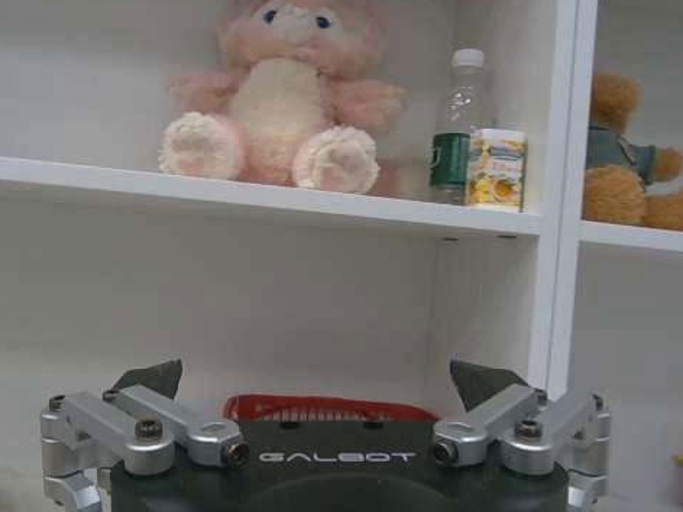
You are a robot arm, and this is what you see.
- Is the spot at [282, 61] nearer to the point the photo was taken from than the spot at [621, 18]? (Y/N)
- Y
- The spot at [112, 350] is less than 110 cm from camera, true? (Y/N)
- Y
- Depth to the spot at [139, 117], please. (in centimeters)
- Maybe 66.6 cm.
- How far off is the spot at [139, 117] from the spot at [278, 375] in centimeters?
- 36.0 cm
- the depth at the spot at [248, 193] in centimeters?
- I'd say 45.8 cm.
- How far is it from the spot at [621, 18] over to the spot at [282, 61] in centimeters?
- Straight line: 50.5 cm.
